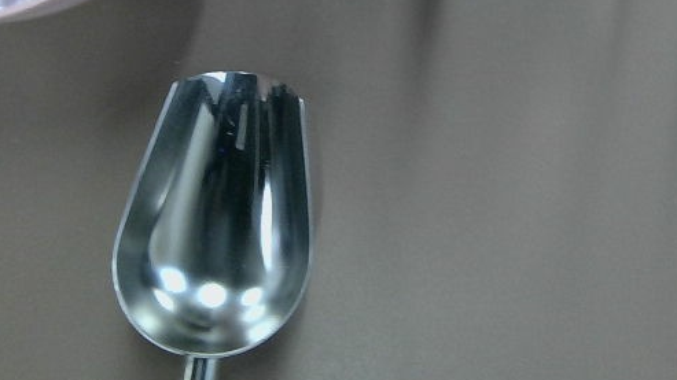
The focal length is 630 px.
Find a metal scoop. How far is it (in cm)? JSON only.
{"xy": [217, 225], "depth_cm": 33.0}
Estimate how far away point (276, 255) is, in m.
0.325
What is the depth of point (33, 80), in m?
0.356
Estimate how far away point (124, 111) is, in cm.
35.8
